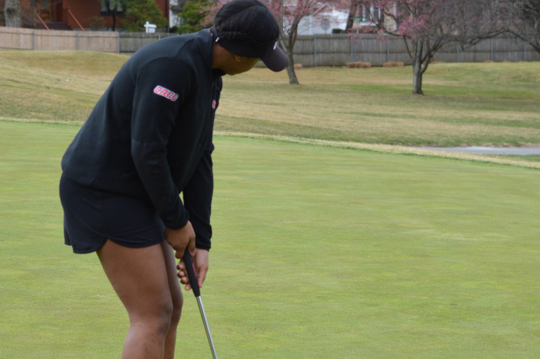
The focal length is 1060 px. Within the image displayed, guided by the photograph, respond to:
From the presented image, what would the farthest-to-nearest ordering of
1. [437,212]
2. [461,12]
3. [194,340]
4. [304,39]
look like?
1. [304,39]
2. [461,12]
3. [437,212]
4. [194,340]

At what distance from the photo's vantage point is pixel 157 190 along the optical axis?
12.0 ft

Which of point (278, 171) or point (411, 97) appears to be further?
point (411, 97)

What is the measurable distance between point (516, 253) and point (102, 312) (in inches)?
151

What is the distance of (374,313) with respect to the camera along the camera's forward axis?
6.39 m

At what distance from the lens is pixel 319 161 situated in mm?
15925

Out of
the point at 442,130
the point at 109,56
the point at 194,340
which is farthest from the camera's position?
the point at 109,56

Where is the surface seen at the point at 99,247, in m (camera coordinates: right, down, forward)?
(-0.62, 0.25, 3.79)

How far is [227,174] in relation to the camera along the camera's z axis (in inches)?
530

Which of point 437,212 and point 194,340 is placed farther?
point 437,212

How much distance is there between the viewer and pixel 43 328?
18.9ft

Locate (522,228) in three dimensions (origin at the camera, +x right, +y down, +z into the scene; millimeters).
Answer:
(2354, 458, 9975)

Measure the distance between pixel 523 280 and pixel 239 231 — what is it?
105 inches

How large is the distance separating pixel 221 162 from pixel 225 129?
380 inches

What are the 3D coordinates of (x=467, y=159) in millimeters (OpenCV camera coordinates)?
(3334, -333, 18107)

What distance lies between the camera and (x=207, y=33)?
3.88 m

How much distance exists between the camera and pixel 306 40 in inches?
2387

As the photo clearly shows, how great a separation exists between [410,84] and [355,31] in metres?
11.8

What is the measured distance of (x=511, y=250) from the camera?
8.74 meters

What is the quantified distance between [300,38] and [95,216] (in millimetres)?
56803

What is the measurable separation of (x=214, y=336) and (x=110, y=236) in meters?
2.09

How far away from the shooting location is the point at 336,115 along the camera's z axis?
33.4m

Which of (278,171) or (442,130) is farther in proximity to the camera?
(442,130)
